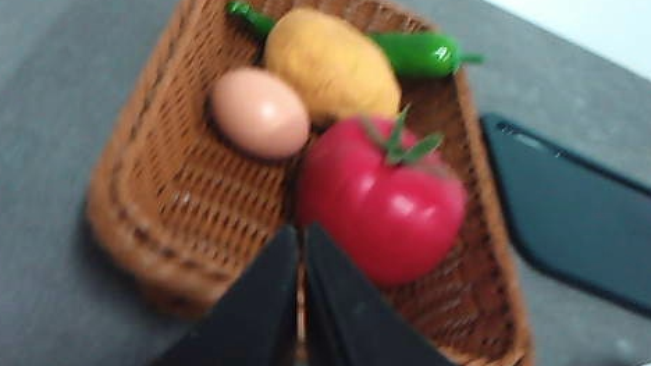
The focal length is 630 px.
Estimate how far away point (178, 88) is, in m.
0.314
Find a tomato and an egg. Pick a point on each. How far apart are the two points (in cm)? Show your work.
Tomato: pixel (376, 187), depth ≈ 28.4 cm
Egg: pixel (258, 112), depth ≈ 33.3 cm
Gap in the image plane ≈ 6.5 cm
Depth gap = 33.3 - 28.4 = 4.9 cm
Distance = sqrt(gap in the image plane^2 + depth gap^2) = sqrt(6.5^2 + 4.9^2) = 8.1 cm
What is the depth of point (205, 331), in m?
0.084
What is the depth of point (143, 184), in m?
0.273
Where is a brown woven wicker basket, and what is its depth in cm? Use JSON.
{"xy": [184, 209], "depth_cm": 30.7}
